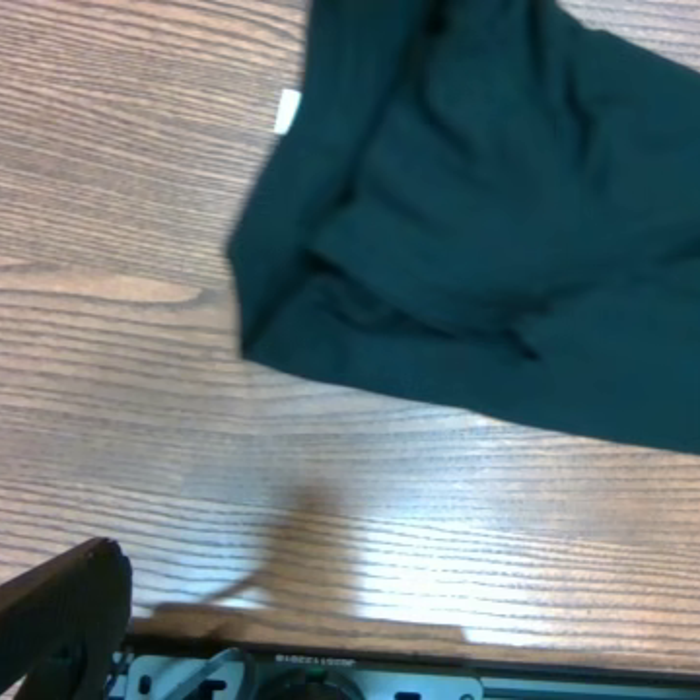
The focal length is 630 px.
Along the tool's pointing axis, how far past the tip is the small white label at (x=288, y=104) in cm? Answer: 30.8 cm
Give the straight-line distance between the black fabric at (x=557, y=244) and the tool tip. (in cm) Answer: 30.0 cm
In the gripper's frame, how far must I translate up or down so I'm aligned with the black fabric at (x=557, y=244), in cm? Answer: down 3.5 cm
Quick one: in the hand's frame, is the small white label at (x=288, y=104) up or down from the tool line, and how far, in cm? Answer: up 4.1 cm
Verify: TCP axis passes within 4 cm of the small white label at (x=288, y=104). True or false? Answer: false
